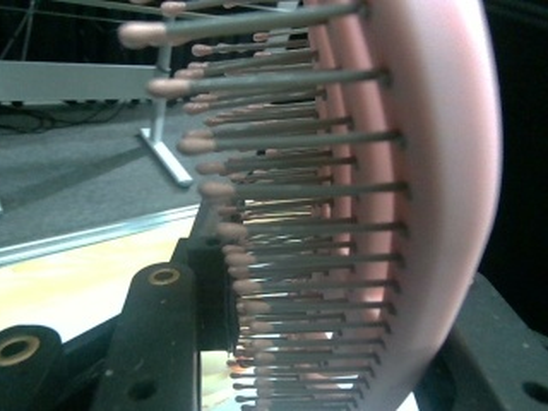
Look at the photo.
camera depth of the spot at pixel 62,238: 1213 millimeters
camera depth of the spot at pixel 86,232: 1263 millimeters
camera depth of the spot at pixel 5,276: 385 millimeters
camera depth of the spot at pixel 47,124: 1733 millimeters
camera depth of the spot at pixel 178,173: 1641 millimeters
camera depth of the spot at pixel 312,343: 74 millimeters
